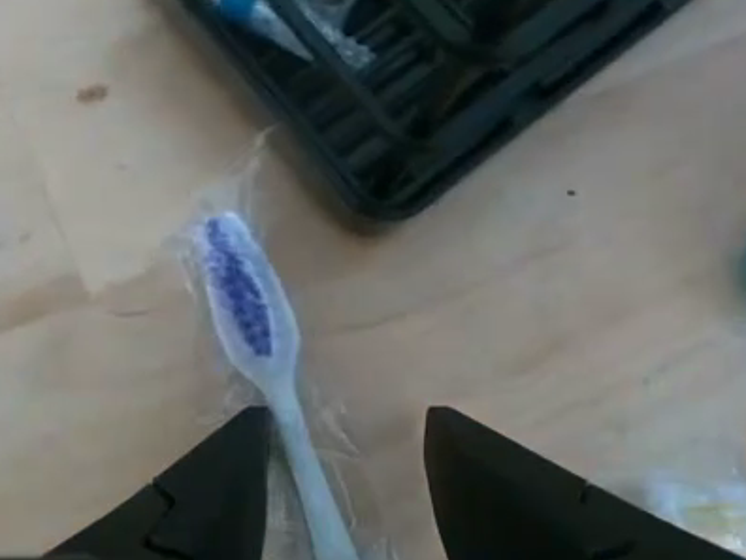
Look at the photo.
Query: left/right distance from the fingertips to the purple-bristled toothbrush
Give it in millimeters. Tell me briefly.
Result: Maybe 17 millimetres left.
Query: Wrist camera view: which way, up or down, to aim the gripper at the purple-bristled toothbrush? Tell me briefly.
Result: Move the hand up.
